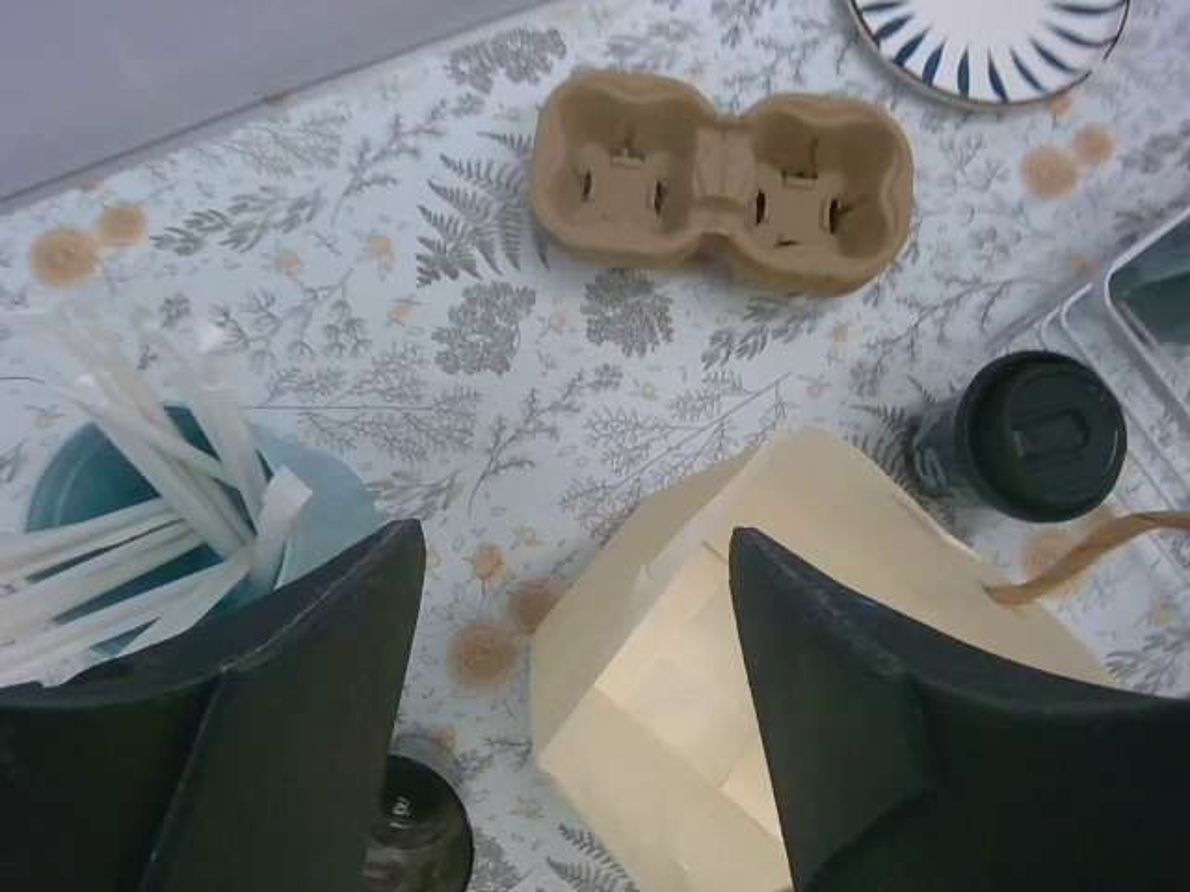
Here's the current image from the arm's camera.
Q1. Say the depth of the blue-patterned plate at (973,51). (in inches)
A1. Roughly 19.5 inches.

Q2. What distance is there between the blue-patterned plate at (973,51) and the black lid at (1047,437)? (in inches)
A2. Roughly 11.9 inches.

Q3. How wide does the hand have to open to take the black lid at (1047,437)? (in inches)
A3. Roughly 3.1 inches.

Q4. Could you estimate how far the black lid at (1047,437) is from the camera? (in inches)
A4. Roughly 14.3 inches.

